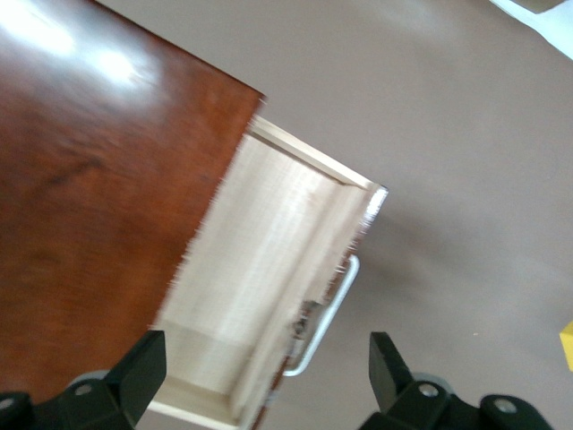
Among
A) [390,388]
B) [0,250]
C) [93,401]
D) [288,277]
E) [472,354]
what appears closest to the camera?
[93,401]

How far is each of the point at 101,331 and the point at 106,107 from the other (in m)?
0.192

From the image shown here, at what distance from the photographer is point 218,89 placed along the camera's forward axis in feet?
0.965

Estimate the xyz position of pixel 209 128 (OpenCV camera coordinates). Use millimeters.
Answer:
(-69, -77, 297)

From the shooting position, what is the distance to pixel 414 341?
23.80 inches

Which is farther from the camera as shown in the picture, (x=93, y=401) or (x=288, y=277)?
(x=288, y=277)

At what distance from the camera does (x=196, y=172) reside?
0.300 metres

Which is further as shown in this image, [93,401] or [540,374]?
[540,374]

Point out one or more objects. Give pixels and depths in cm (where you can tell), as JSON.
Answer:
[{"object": "drawer", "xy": [259, 268], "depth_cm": 41.5}, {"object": "yellow block", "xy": [568, 346]}]

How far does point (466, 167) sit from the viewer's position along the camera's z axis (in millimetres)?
575

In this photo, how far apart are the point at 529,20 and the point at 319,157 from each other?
18.81 inches

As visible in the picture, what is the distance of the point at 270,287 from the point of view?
0.421 metres

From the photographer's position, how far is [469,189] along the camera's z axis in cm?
58.2

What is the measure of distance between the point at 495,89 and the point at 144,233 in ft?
1.901

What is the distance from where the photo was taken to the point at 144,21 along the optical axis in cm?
46.9

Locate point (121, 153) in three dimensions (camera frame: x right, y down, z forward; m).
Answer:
(-0.140, -0.054, 0.288)

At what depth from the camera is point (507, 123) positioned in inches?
22.69

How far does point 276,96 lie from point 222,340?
0.345 metres
